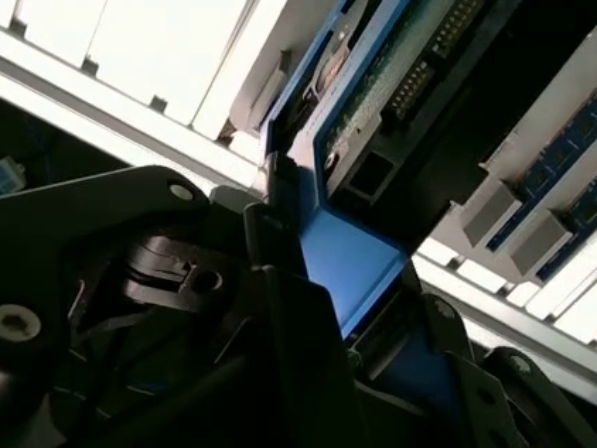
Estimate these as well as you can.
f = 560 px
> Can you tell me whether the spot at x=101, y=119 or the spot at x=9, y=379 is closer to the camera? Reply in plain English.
The nearer one is the spot at x=9, y=379.
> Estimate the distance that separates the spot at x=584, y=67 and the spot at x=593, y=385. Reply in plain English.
Close to 229mm.
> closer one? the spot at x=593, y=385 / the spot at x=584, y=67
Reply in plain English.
That would be the spot at x=584, y=67.
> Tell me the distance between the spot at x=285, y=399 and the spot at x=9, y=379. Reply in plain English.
Best guess: 33mm.
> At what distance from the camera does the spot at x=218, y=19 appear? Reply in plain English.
It's about 283mm away.
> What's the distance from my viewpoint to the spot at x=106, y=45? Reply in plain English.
About 289mm from the camera.
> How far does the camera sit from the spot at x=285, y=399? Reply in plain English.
Roughly 70mm.
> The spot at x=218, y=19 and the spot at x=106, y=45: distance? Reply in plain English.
That's roughly 60mm.
